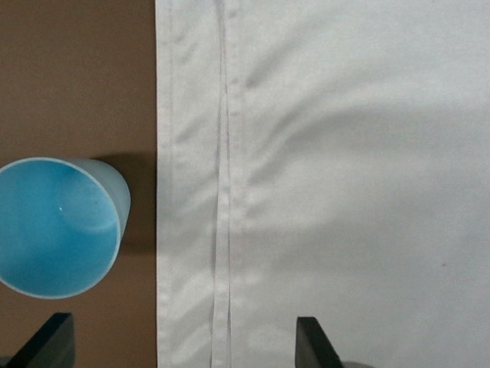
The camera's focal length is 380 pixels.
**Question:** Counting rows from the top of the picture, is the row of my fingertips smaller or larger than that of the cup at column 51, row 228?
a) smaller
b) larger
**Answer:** b) larger

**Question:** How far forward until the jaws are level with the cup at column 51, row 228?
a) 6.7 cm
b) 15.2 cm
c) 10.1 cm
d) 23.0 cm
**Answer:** c) 10.1 cm

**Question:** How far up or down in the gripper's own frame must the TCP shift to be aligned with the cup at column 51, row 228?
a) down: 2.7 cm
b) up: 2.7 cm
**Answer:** b) up: 2.7 cm

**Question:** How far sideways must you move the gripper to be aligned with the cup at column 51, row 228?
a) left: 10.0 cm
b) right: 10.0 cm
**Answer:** a) left: 10.0 cm

